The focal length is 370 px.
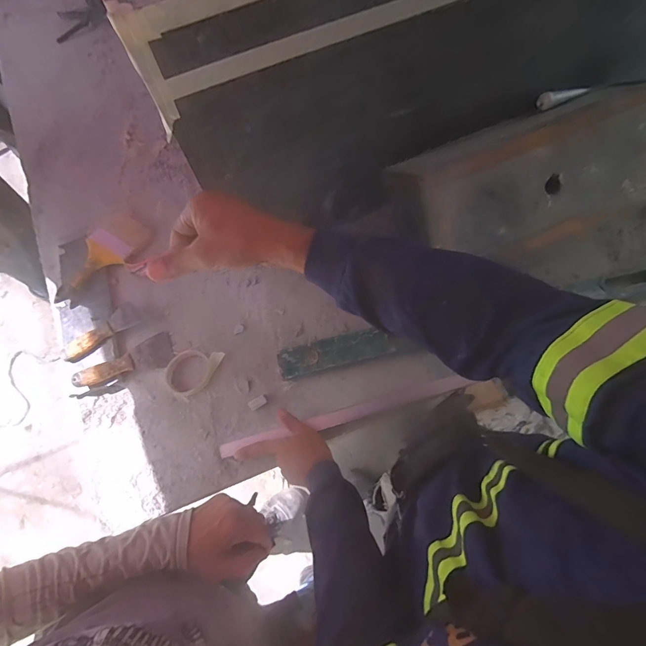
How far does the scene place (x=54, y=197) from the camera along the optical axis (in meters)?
0.871

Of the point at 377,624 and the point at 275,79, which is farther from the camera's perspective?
the point at 275,79

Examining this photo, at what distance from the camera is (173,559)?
473mm

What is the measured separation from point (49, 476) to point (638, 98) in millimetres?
2013

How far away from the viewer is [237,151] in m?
0.520

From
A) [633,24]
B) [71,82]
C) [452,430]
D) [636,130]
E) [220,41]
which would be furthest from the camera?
[71,82]

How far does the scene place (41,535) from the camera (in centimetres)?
134.4

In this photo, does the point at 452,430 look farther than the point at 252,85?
Yes

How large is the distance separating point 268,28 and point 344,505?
0.608 meters

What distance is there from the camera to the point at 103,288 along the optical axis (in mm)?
781

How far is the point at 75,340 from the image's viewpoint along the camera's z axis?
0.721 meters

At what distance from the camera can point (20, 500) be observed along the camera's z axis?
1.388 meters

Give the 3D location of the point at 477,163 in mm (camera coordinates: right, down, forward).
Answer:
(249, -258, 599)

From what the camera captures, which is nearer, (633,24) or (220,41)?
(220,41)

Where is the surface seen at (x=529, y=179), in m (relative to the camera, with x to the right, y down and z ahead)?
(0.356, -0.249, 0.641)

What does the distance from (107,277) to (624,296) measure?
105.8 centimetres

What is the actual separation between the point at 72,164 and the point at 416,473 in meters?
1.021

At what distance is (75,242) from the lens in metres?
0.808

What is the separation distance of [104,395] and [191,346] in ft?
0.628

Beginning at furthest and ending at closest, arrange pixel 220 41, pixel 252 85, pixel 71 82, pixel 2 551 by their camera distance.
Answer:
pixel 2 551 > pixel 71 82 > pixel 252 85 > pixel 220 41

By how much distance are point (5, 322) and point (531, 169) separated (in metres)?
1.961

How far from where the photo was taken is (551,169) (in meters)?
0.650

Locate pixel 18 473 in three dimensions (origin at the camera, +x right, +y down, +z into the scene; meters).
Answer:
(-1.164, 0.575, 1.419)
